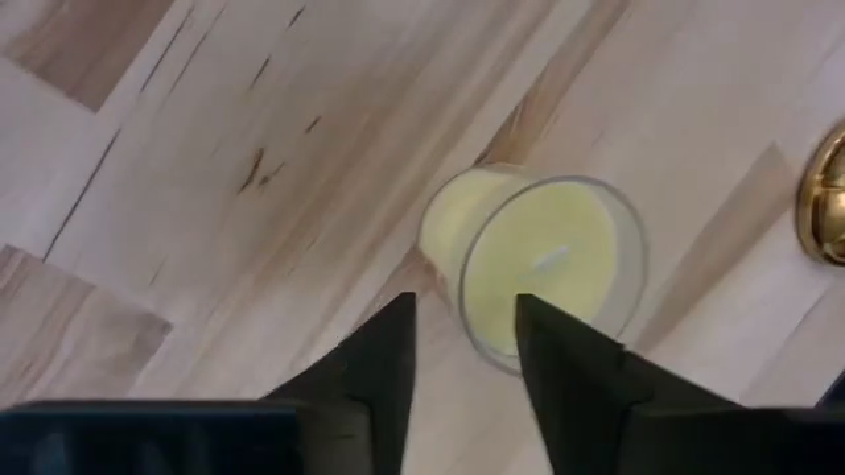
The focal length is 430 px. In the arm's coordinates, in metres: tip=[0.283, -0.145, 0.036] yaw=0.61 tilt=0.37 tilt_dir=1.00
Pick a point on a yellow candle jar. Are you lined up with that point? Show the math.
Yellow candle jar: at (536, 264)
Spot straight below the gripper: (465, 315)
Gap right in the image ≈ 0.016 m
Gap up in the image ≈ 0.013 m
Image right, in the arm's axes = (cos(yaw), sin(yaw)) = (cos(0.61), sin(0.61)) = (0.820, 0.573)
Image up, in the arm's axes = (-sin(yaw), cos(yaw)) = (-0.573, 0.820)
Move = gap right · image right + gap up · image up = 0.016 · (0.820, 0.573) + 0.013 · (-0.573, 0.820) = (0.006, 0.020) m
Target = tip + move = (0.283, -0.145) + (0.006, 0.020) = (0.289, -0.125) m
Distance to move = √(0.006² + 0.020²) = 0.021 m
Lined up (within 0.02 m)? 0.021 ≥ 0.02, so no
